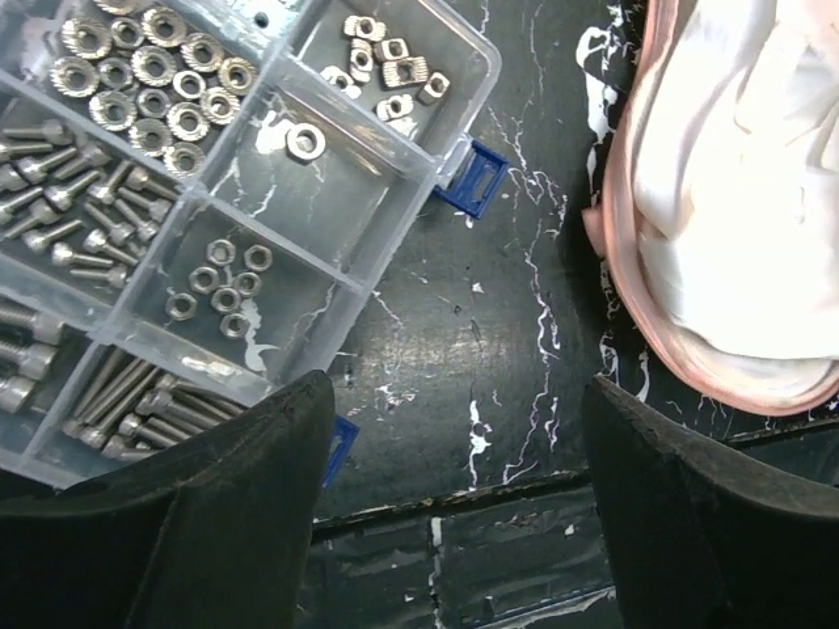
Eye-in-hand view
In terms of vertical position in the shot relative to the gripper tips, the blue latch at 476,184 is further up.
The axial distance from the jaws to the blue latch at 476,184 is 99 mm.
